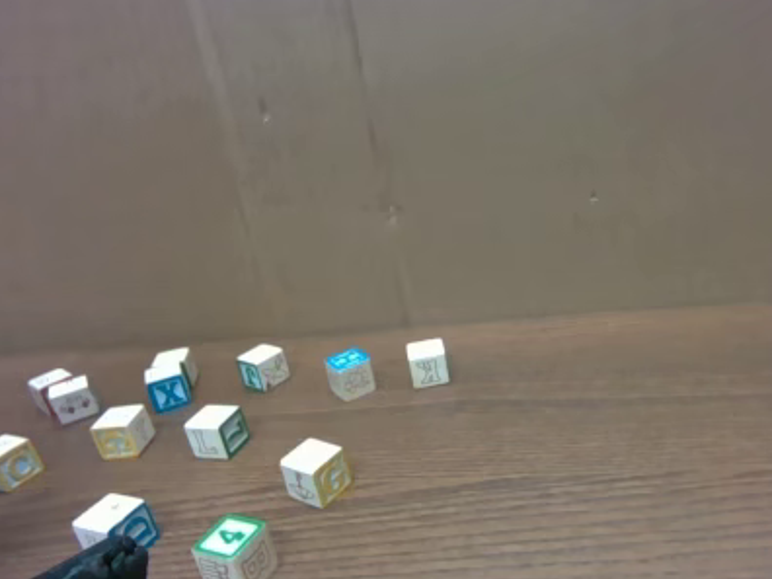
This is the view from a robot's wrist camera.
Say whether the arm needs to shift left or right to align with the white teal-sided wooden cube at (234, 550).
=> left
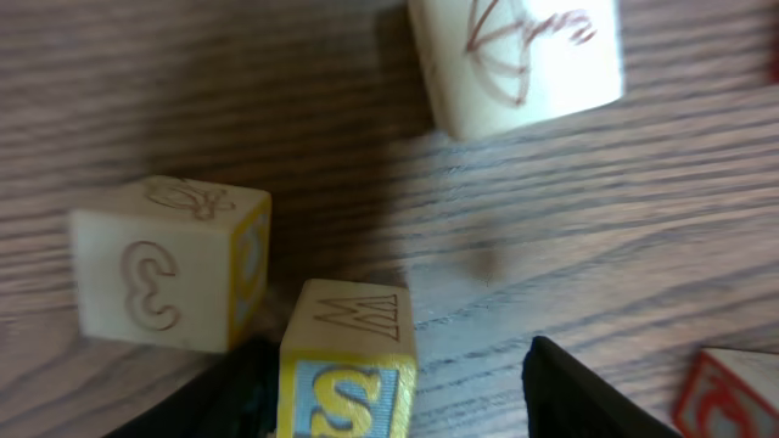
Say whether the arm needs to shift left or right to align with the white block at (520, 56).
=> right
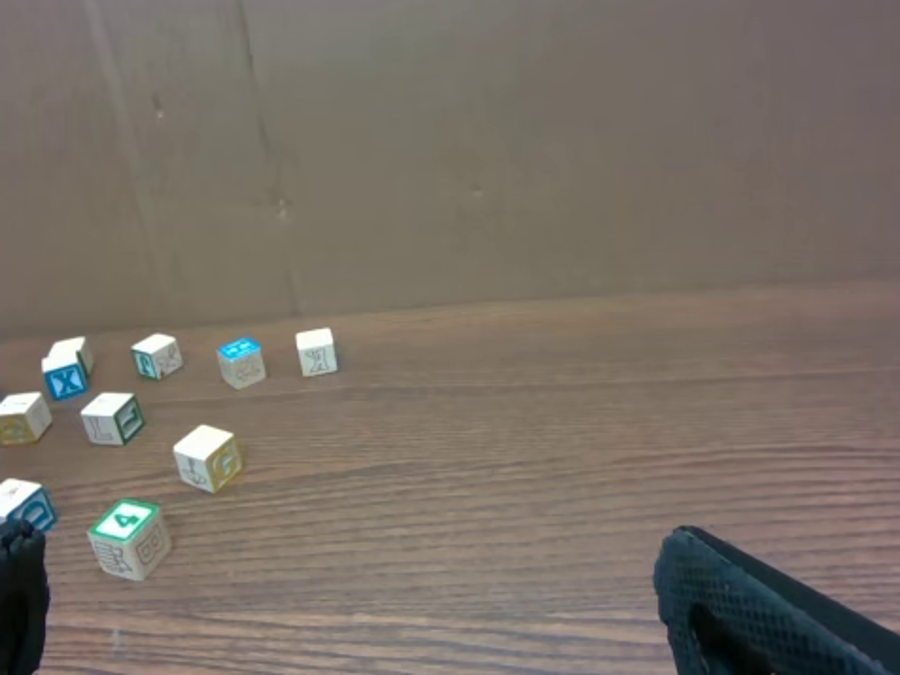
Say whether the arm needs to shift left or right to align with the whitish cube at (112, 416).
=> left
